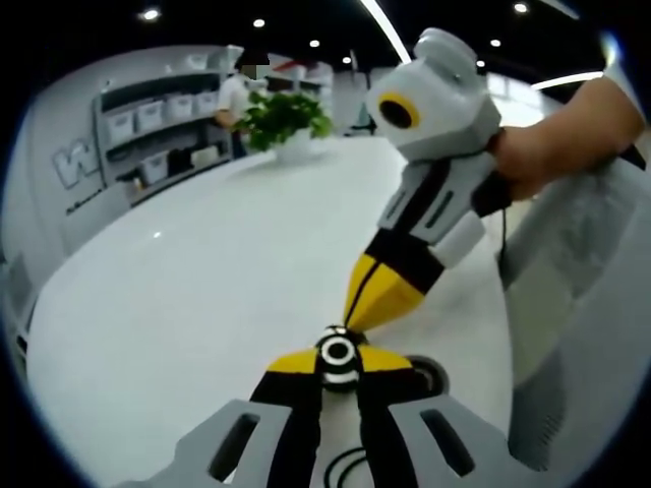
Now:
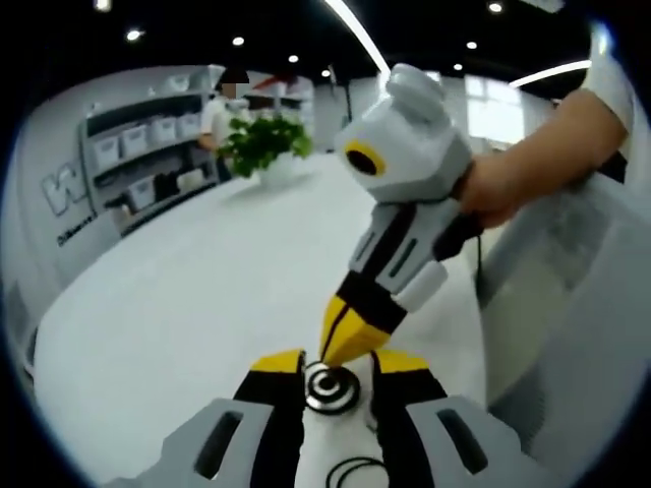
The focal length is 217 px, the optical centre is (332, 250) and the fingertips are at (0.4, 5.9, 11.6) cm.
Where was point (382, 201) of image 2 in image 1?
[414, 159]
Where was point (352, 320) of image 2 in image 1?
[384, 276]
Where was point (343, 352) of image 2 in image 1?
[370, 315]
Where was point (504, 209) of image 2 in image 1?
[531, 181]
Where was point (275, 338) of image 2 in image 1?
[290, 315]
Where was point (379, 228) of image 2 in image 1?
[411, 186]
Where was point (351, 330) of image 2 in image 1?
[382, 288]
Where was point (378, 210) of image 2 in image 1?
[409, 170]
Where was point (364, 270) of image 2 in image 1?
[396, 226]
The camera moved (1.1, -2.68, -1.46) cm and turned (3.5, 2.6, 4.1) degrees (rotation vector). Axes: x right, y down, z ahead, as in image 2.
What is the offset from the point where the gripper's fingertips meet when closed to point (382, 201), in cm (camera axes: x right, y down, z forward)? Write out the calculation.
In image 1: (414, 159)
Lens distortion: too large to triangulate
Estimated depth ≈ 17.0 cm
Right of the camera ≈ 4.1 cm
Down from the camera ≈ -4.0 cm
Offset = (right, down, depth) - fingertips = (4.1, -4.0, 17.0) - (0.4, 5.9, 11.6) = (3.7, -9.9, 5.4) cm
Would closing now pinch that exact spot? no
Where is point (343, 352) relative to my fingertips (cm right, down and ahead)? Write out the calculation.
In image 1: (370, 315)
Lens distortion: too large to triangulate
Estimated depth ≈ 12.7 cm
Right of the camera ≈ 0.7 cm
Down from the camera ≈ 6.5 cm
Offset = (right, down, depth) - fingertips = (0.7, 6.5, 12.7) - (0.4, 5.9, 11.6) = (0.3, 0.6, 1.1) cm
Would closing now pinch that exact spot? maybe
